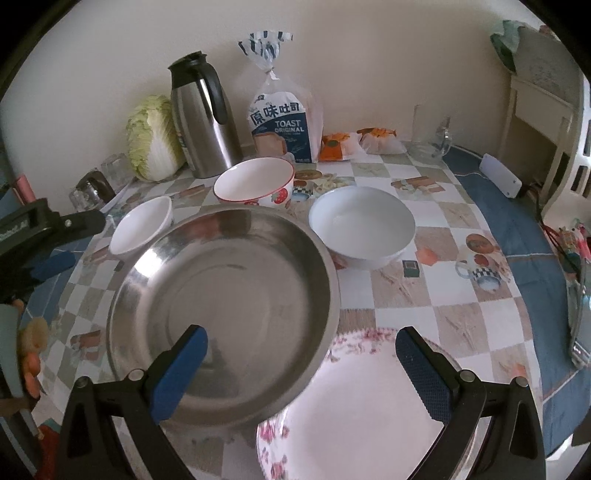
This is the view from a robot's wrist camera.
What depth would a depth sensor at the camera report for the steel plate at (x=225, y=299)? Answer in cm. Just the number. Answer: 21
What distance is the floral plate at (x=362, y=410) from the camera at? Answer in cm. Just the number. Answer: 16
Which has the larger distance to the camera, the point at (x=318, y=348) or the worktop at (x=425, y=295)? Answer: worktop at (x=425, y=295)
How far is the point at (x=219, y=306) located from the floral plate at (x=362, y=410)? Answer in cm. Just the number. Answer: 16
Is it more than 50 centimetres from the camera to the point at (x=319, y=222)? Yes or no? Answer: no
